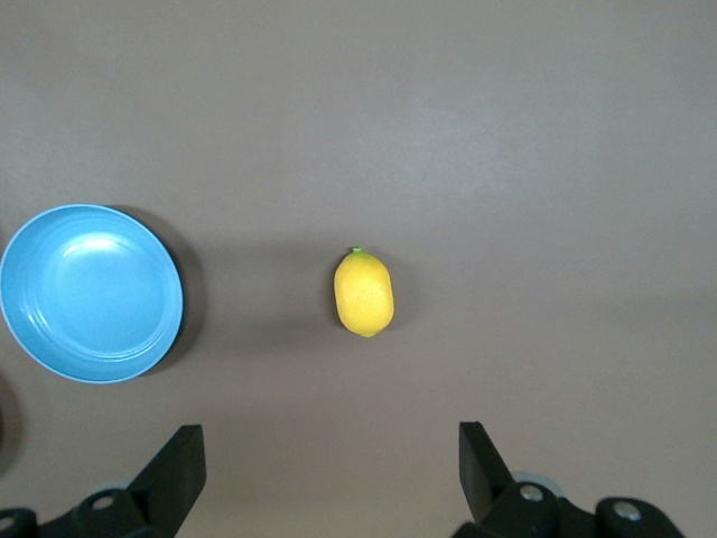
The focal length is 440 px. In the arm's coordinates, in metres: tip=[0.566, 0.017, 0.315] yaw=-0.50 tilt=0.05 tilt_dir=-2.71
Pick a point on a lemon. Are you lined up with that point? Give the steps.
Lemon: at (362, 279)
Where the gripper would land: (355, 289)
Gap right in the image ~ 0.007 m
Gap up in the image ~ 0.008 m
Image right, in the arm's axes = (cos(yaw), sin(yaw)) = (cos(-0.50), sin(-0.50)) = (0.878, -0.479)
Image up, in the arm's axes = (-sin(yaw), cos(yaw)) = (0.479, 0.878)
Move = gap right * image right + gap up * image up = 0.007 * (0.878, -0.479) + 0.008 * (0.479, 0.878) = (0.010, 0.004) m
New position = tip + move = (0.566, 0.017) + (0.010, 0.004) = (0.576, 0.021) m
Distance to move = sqrt(0.010**2 + 0.004**2) = 0.011 m
Lined up (within 0.02 m)? 0.011 < 0.02, so yes
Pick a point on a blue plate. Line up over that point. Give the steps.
Blue plate: at (91, 286)
Where the gripper would land: (355, 289)
Gap right in the image ~ -0.298 m
Gap up in the image ~ -0.005 m
Image right, in the arm's axes = (cos(yaw), sin(yaw)) = (cos(-0.50), sin(-0.50)) = (0.878, -0.479)
Image up, in the arm's axes = (-sin(yaw), cos(yaw)) = (0.479, 0.878)
Move = gap right * image right + gap up * image up = -0.298 * (0.878, -0.479) + (-0.005) * (0.479, 0.878) = (-0.264, 0.138) m
New position = tip + move = (0.566, 0.017) + (-0.264, 0.138) = (0.302, 0.155) m
Distance to move = sqrt((-0.264)**2 + 0.138**2) = 0.298 m
Lined up to begin with (within 0.02 m)? 0.298 >= 0.02, so no
